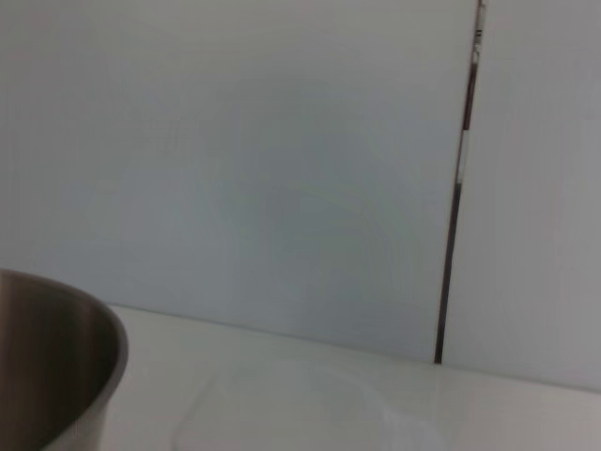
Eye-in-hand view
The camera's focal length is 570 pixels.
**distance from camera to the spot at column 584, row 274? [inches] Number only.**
14.3

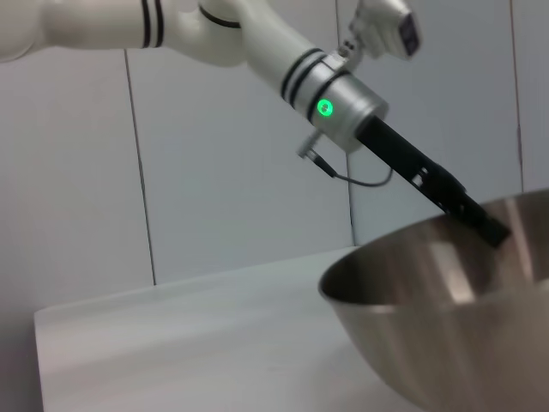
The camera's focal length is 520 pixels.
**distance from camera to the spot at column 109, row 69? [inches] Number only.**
32.0

